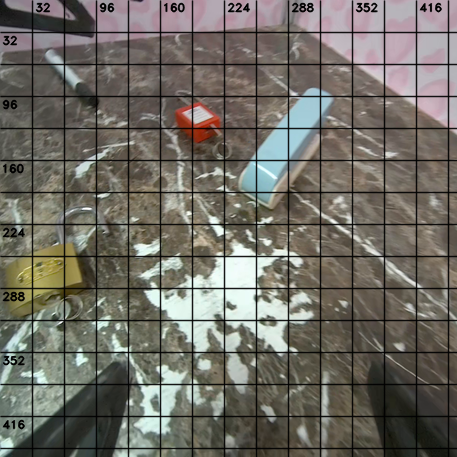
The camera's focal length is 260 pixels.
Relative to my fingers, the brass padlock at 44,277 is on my left.
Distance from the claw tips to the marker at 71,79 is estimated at 42.8 cm.
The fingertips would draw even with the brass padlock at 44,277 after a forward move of 9.8 cm.
